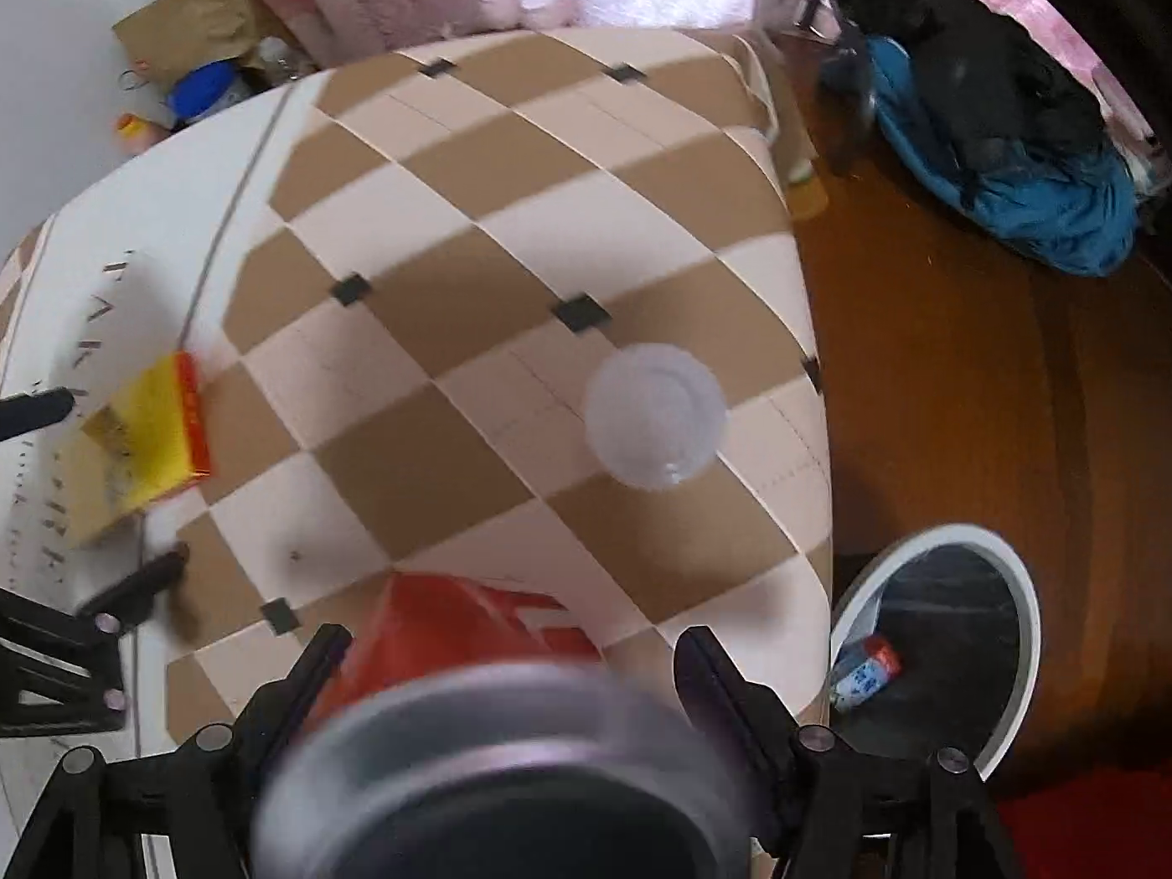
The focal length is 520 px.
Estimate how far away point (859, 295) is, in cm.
51.8
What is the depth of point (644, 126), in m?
0.150
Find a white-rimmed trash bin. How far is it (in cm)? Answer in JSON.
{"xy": [937, 647], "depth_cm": 36.3}
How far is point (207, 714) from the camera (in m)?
0.168
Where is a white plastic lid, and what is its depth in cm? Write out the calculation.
Position in the image: (656, 425)
Edges: (622, 348), (684, 480)
Size in the image = sqrt((684 - 622)^2 + (480 - 348)^2) = 146 px
Real size: about 4.3 cm
Distance = focal length * real size / size in the image = 520 * 4.3 / 146 = 15.3 cm
